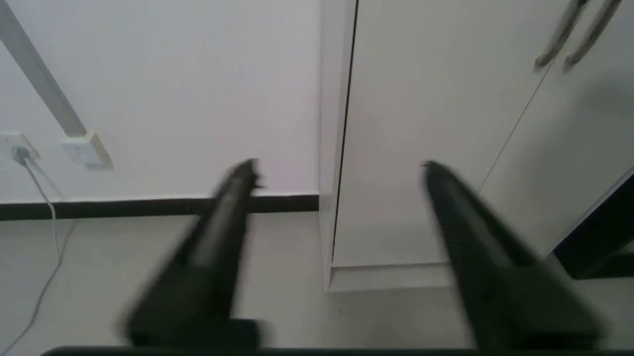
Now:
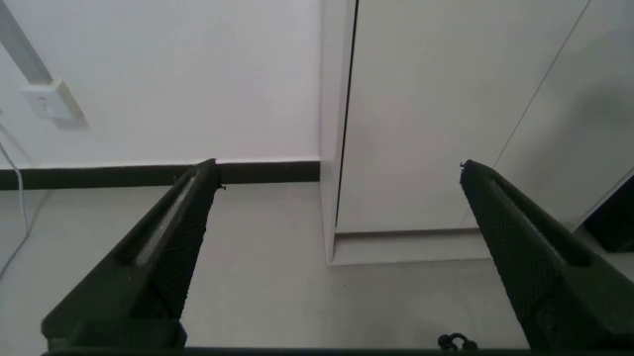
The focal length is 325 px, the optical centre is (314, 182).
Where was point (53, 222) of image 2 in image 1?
[83, 250]
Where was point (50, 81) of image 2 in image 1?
[84, 133]
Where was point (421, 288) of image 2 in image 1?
[404, 311]
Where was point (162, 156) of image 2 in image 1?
[179, 191]
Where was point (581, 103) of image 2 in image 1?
[531, 179]
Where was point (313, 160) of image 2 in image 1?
[312, 194]
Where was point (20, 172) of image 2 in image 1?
[52, 205]
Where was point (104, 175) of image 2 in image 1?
[126, 207]
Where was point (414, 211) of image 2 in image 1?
[398, 252]
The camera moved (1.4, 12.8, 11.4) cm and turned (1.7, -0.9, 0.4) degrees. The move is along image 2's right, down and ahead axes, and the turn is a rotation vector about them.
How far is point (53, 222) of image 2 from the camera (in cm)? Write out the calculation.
In image 1: (83, 250)
Lens distortion: small
Without the rotation = (83, 250) rotated by (-1.7, 0.9, -0.4) degrees = (90, 261)
Shift in y = 261 − 222 = 39 px
Pixels from centre = 261 − 182 = 79 px
Depth = (focal length × move down − pixels from centre × move ahead) ÷ shift = (325 × 12.8 − 79 × 11.4) ÷ 39 = (4160 − 900.6) ÷ 39 = 3259.4 ÷ 39 = 83.6 cm
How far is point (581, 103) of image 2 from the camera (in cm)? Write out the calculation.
In image 1: (531, 179)
Lens distortion: too large to triangulate
Depth ≈ 47.5 cm
